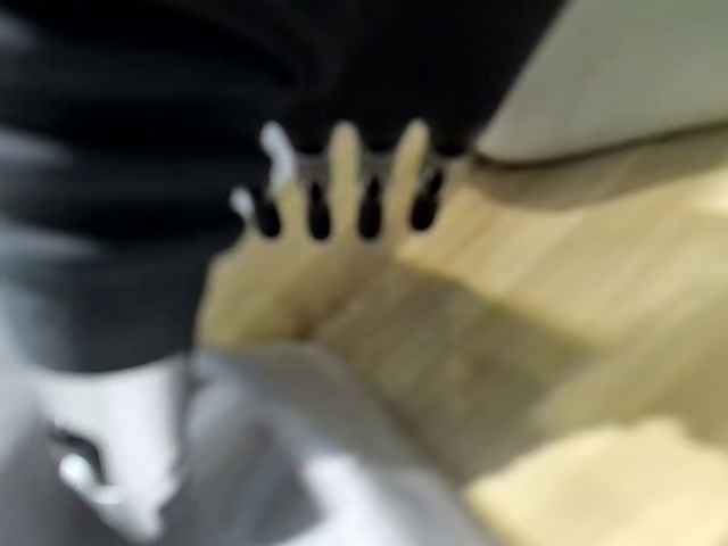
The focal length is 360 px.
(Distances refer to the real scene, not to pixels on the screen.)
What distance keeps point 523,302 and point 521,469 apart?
9.4 centimetres

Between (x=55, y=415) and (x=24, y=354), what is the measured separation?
0.05 m

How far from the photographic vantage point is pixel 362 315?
10.47 inches

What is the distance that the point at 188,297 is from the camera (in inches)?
4.19

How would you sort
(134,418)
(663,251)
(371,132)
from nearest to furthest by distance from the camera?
(371,132), (134,418), (663,251)

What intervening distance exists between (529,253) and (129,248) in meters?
0.23

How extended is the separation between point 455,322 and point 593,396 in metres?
0.08

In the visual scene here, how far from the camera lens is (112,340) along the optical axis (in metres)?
0.10

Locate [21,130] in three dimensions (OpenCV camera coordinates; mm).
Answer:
(-61, -30, 67)

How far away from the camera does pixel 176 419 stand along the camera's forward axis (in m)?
0.14

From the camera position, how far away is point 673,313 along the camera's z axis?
18.5cm

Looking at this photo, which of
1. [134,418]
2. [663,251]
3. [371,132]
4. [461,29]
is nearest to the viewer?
[461,29]

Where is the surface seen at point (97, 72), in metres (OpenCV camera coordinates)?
(-0.043, -0.037, 0.061)

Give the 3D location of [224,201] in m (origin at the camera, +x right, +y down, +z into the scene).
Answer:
(-0.032, -0.023, 0.093)

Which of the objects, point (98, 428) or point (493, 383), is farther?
point (493, 383)

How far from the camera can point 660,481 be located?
0.16m

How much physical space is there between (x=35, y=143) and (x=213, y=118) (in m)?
0.03

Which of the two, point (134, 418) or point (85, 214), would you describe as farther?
point (134, 418)

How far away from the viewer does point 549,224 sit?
0.769ft

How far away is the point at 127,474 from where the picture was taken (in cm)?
15.0

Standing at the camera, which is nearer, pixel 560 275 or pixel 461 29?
pixel 461 29

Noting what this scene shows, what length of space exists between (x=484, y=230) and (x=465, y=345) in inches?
3.32

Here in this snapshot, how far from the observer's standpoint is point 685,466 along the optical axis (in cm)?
15.8
